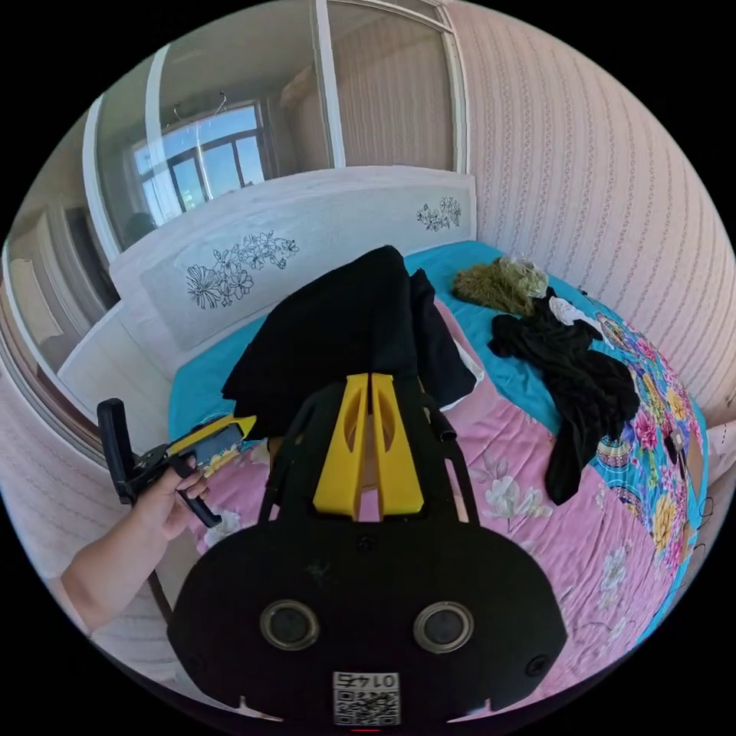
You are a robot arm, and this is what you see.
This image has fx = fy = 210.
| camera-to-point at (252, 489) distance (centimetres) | 38 |
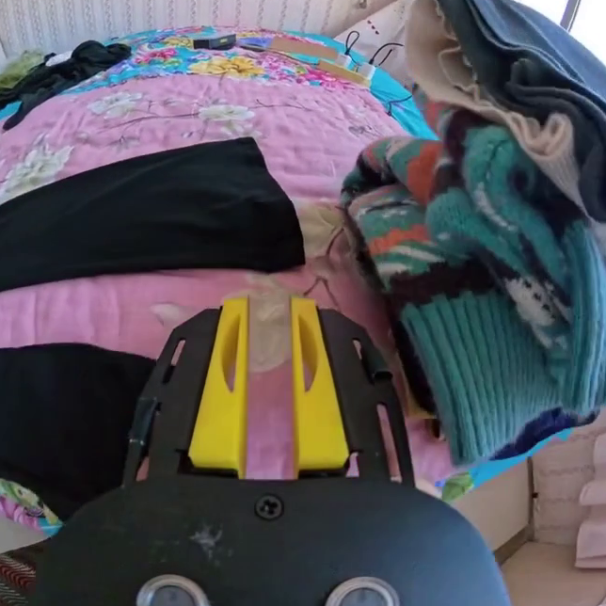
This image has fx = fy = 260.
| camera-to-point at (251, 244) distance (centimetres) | 27 |
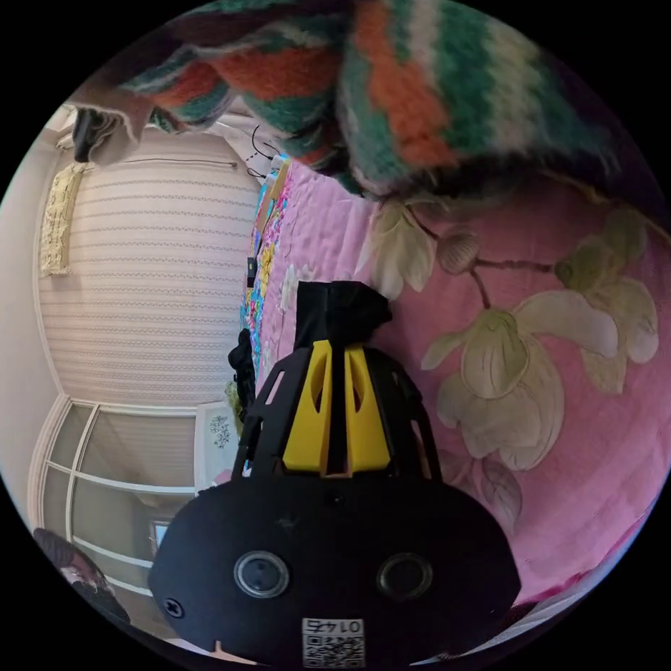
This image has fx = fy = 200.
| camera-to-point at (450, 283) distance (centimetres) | 12 |
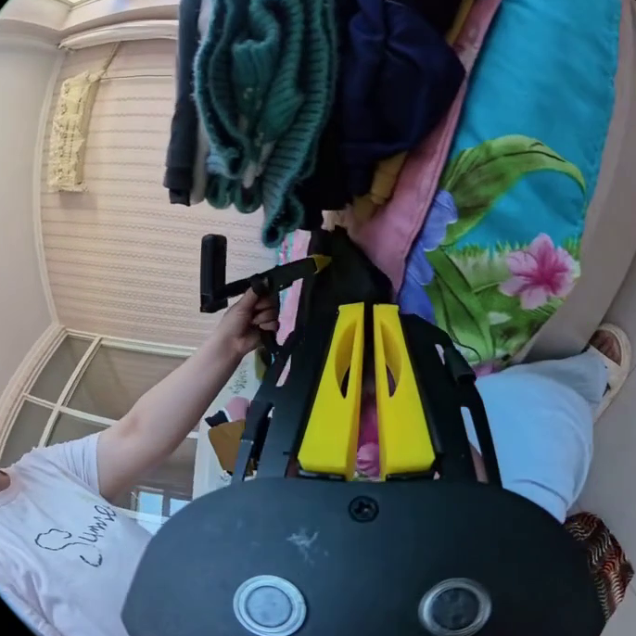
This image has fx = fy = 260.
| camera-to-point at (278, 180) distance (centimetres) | 23 |
